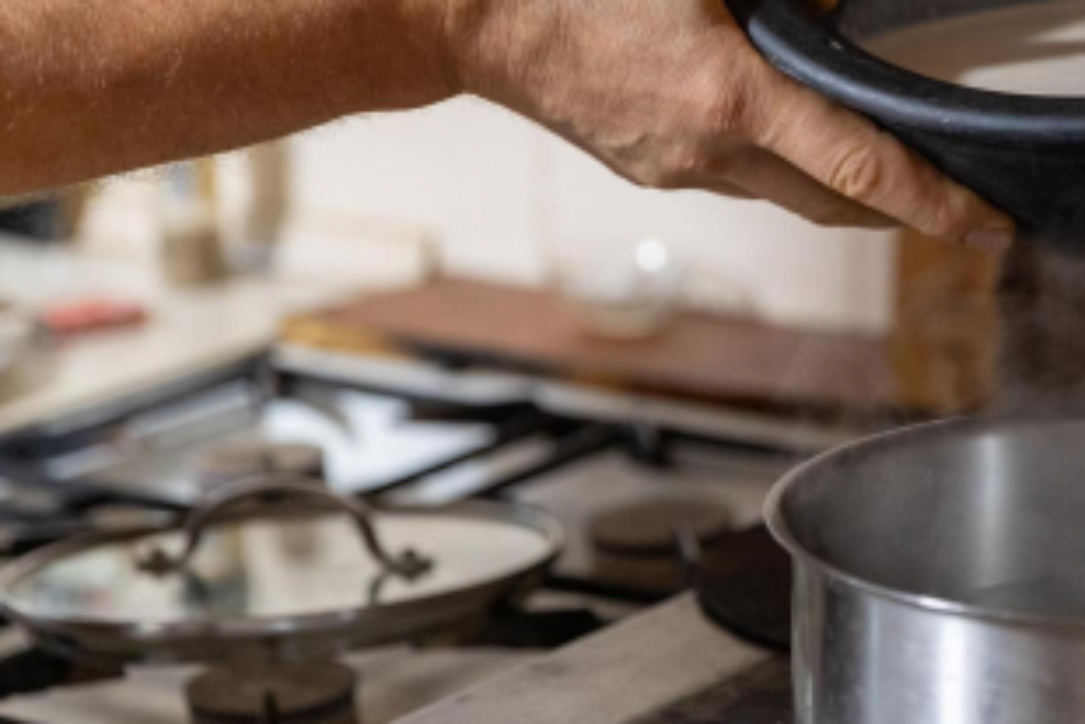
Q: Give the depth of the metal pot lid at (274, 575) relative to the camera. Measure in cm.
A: I'd say 140.3 centimeters.
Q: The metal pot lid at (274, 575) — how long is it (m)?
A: Around 0.226 meters, longest side.
